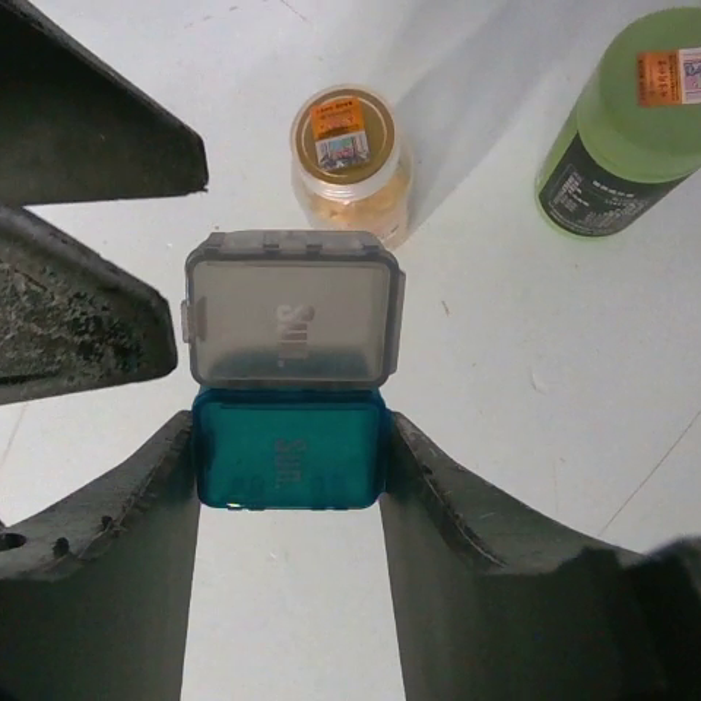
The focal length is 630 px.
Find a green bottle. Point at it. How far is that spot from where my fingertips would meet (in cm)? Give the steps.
Where the fingertips would meet: at (292, 425), depth ≈ 14.9 cm
Green bottle: at (652, 117), depth ≈ 19.7 cm
Ahead = object depth − fingertip depth = 19.7 − 14.9 = 4.8 cm
Right of the fingertips ≈ 11.4 cm
Down from the fingertips ≈ -9.2 cm
Straight-line distance = √(ahead² + right² + down²) = √(4.8² + 11.4² + (-9.2)²) = 15.4 cm
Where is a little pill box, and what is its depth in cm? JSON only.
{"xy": [291, 387], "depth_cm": 12.1}
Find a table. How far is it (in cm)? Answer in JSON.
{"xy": [694, 438], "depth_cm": 28.2}
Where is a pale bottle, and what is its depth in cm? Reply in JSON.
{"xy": [351, 162], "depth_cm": 22.3}
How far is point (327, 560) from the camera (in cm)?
30.7
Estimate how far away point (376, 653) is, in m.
0.299
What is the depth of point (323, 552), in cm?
30.8
